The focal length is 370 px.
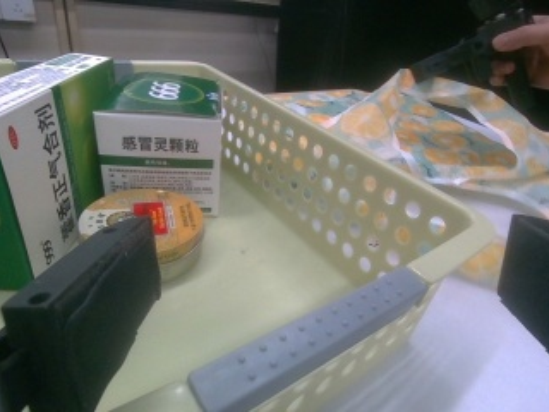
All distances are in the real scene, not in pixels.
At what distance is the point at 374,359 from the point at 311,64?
1.419 m

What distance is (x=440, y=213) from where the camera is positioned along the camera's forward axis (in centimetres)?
17.5

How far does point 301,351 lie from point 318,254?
0.163 m

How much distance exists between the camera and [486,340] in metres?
0.210

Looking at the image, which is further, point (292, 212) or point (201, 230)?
point (292, 212)

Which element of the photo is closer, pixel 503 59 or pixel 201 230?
pixel 201 230

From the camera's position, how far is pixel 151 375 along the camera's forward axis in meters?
0.169

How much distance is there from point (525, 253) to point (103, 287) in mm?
91

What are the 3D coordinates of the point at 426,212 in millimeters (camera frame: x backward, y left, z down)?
(-181, -76, 3)

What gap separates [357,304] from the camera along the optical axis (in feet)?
0.349

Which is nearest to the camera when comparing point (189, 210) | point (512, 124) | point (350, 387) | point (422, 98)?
point (350, 387)

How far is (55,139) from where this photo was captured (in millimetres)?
199

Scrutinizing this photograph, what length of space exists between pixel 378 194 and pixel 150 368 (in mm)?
143

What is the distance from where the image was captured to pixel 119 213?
226 millimetres

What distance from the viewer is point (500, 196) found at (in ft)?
1.148

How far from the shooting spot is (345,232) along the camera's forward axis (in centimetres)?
22.9

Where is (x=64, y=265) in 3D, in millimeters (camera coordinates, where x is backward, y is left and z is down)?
(-68, 38, 11)
